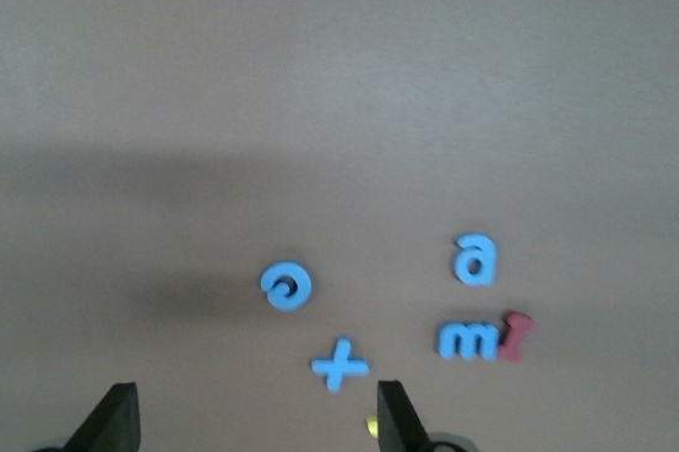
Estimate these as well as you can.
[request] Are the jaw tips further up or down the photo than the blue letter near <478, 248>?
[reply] down
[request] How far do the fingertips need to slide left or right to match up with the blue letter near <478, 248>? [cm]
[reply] 13.3 cm to the right
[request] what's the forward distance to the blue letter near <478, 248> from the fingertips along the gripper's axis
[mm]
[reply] 141 mm
